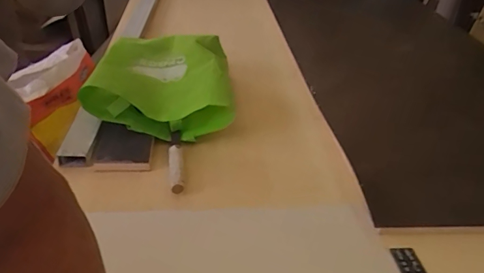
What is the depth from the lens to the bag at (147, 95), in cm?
88.1
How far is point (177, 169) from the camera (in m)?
0.685
